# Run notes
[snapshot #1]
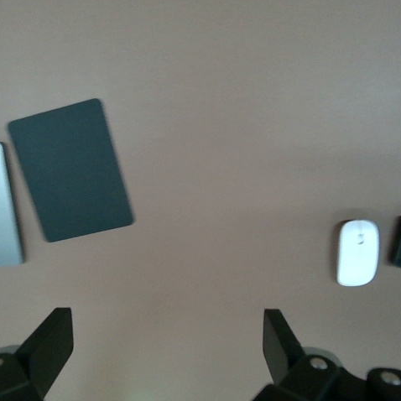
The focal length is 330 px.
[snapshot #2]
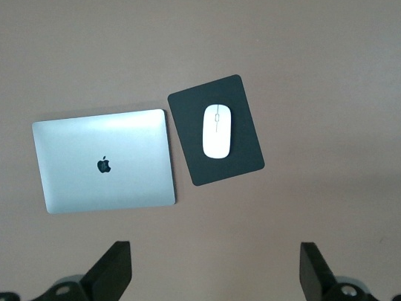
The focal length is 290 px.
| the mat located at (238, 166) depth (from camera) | 62.8 cm. |
